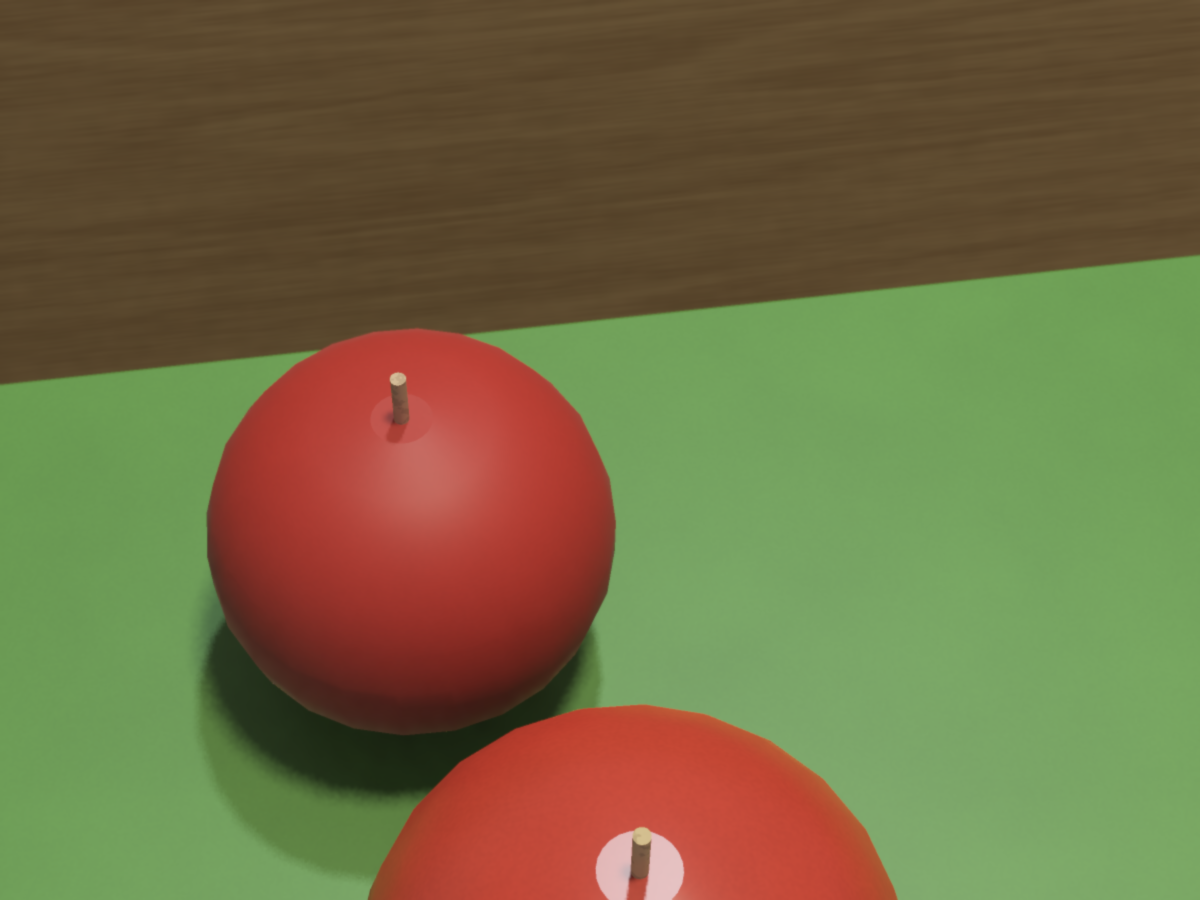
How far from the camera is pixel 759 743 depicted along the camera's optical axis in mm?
318

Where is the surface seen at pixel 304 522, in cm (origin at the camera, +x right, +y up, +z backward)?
(-4.6, -1.1, -34.5)

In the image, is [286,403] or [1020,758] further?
[1020,758]

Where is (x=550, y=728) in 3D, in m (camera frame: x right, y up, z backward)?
(-0.007, -0.040, -0.317)

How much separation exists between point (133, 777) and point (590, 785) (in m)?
0.11

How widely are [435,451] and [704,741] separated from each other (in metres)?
0.07

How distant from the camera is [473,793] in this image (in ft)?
1.01

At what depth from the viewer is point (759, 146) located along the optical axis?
720mm

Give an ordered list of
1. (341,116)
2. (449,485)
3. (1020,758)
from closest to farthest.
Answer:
(449,485), (1020,758), (341,116)

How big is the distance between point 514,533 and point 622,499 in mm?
74

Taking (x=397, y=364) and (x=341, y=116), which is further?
(x=341, y=116)

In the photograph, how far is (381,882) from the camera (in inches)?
12.35

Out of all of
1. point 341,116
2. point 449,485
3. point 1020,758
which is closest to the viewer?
point 449,485

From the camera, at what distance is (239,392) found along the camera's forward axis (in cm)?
43.3

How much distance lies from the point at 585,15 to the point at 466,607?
0.35 m

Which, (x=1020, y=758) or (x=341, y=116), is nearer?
(x=1020, y=758)

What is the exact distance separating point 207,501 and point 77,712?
1.94 inches

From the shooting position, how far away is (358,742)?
1.272 feet

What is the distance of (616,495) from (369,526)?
8.7 cm

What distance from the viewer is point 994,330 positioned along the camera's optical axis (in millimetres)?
445

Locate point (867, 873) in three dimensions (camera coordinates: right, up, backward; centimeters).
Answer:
(3.7, -5.9, -30.7)

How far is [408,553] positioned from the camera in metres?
0.34

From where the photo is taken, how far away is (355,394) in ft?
1.16
